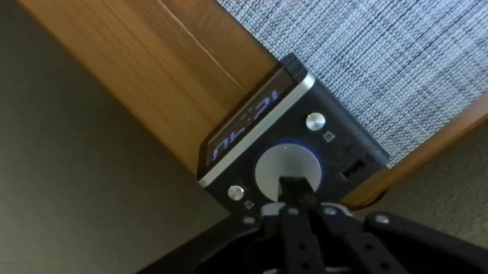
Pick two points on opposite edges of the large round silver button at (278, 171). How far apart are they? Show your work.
Real span ≈ 3.9 cm
Endpoints: (254, 178), (318, 161)
Span in the image = √((318 − 254)² + (178 − 161)²) = 66 px
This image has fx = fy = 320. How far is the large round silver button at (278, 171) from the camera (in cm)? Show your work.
Distance = focal length × real span ÷ span in the image = 320 × 3.9 ÷ 66 = 18.9 cm
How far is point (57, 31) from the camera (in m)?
0.249
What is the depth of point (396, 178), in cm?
25.1
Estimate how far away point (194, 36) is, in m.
0.238
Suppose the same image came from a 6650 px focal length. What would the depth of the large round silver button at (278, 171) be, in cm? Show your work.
Distance = focal length × real span ÷ span in the image = 6650 × 3.9 ÷ 66 = 393.0 cm
